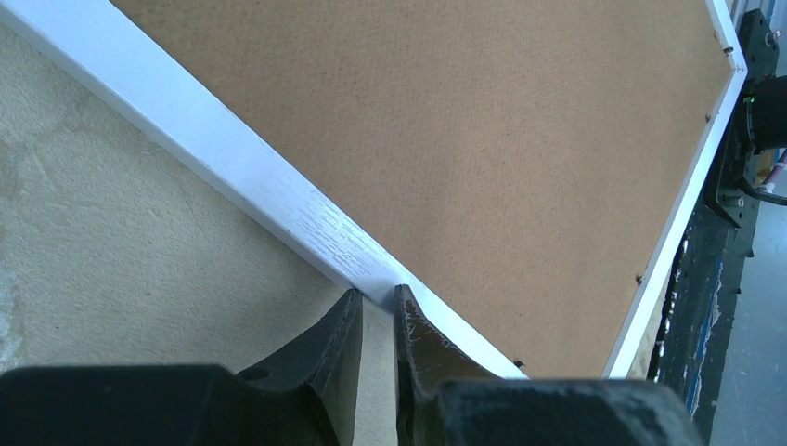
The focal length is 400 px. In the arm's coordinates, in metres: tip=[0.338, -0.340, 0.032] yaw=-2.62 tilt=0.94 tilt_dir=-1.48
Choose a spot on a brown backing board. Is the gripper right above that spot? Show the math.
Brown backing board: pixel (490, 123)
Where the gripper would land: (360, 288)
Error right in the image: about 0.069 m
Error up in the image: about 0.076 m
Image right, in the arm's axes = (cos(yaw), sin(yaw)) = (cos(-2.62), sin(-2.62)) = (-0.867, -0.498)
Image up, in the arm's axes = (-sin(yaw), cos(yaw)) = (0.498, -0.867)
Move = error right * image right + error up * image up = 0.069 * (-0.867, -0.498) + 0.076 * (0.498, -0.867) = (-0.022, -0.100) m
Target = tip + move = (0.338, -0.340) + (-0.022, -0.100) = (0.316, -0.440) m
Distance to move = sqrt((-0.022)^2 + (-0.100)^2) = 0.102 m
Lined up (within 0.02 m)? 0.102 >= 0.02, so no
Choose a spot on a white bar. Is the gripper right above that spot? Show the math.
White bar: pixel (646, 297)
Where the gripper would land: (360, 288)
Error right in the image: about 0.225 m
Error up in the image: about -0.026 m
Image right, in the arm's axes = (cos(yaw), sin(yaw)) = (cos(-2.62), sin(-2.62)) = (-0.867, -0.498)
Image up, in the arm's axes = (-sin(yaw), cos(yaw)) = (0.498, -0.867)
Move = error right * image right + error up * image up = 0.225 * (-0.867, -0.498) + (-0.026) * (0.498, -0.867) = (-0.208, -0.090) m
Target = tip + move = (0.338, -0.340) + (-0.208, -0.090) = (0.130, -0.430) m
Distance to move = sqrt((-0.208)^2 + (-0.090)^2) = 0.227 m
Lined up (within 0.02 m)? 0.227 >= 0.02, so no
